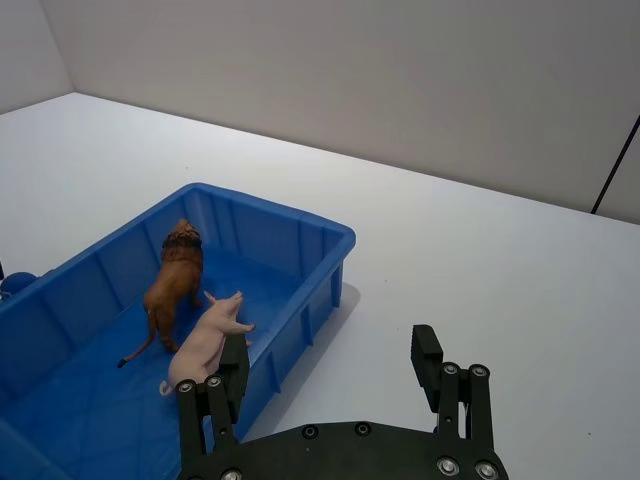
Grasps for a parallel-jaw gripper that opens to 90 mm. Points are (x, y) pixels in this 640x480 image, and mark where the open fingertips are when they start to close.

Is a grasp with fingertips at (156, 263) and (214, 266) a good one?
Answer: Yes

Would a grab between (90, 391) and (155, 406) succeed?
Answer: No

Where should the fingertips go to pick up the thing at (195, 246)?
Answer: [[134, 308], [225, 278]]

